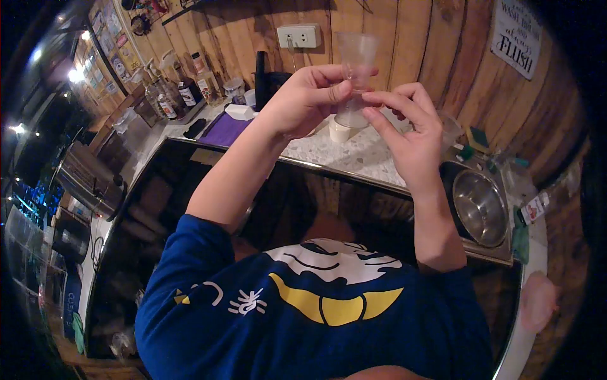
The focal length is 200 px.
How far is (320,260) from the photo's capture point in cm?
25.4

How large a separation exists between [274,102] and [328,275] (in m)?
0.218

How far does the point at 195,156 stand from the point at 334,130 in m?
0.795

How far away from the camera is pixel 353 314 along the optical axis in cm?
18.1

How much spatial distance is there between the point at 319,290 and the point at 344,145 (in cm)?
46.4

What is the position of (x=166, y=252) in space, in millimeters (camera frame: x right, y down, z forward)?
(-172, 67, 198)

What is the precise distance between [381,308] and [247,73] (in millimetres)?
825

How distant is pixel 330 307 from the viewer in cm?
19.4

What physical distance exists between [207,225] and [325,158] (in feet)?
1.275

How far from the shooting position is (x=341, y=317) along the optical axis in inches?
7.04

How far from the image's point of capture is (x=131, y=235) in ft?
2.641

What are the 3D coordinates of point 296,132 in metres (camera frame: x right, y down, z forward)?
(-0.006, -0.079, 0.222)

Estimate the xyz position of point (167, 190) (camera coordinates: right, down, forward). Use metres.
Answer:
(-0.765, -0.051, 0.917)

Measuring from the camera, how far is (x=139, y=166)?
640mm

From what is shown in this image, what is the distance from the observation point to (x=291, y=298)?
0.190 m

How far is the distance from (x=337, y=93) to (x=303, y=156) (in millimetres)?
391

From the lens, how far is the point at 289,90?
0.185 metres

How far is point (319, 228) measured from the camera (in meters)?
1.724
